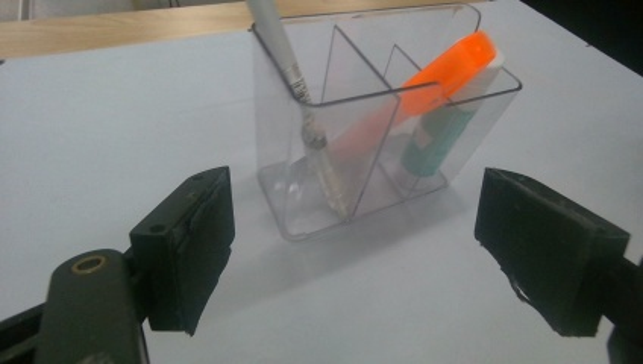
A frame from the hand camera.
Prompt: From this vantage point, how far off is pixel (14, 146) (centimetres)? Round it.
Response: approximately 21 centimetres

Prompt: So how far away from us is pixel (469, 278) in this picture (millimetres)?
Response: approximately 195 millimetres

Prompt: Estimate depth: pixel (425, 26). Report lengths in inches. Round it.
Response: approximately 7 inches

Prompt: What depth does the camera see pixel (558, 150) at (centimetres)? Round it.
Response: approximately 28 centimetres

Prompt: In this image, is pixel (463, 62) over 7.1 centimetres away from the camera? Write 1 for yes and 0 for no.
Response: 1

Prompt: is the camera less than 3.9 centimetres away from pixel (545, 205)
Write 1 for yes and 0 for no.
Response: 0

